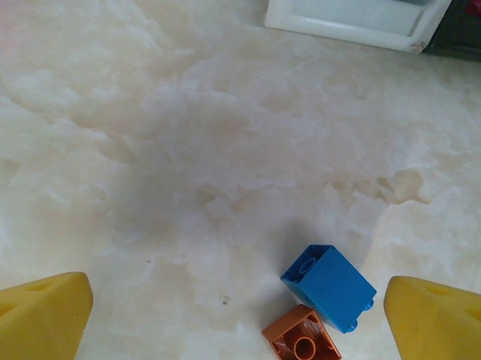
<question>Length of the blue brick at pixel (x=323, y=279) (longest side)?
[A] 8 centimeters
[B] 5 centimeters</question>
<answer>B</answer>
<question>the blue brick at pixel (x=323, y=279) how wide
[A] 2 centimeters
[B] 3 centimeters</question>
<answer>B</answer>
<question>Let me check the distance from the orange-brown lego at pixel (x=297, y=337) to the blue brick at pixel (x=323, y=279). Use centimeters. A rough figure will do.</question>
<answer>4 centimeters</answer>
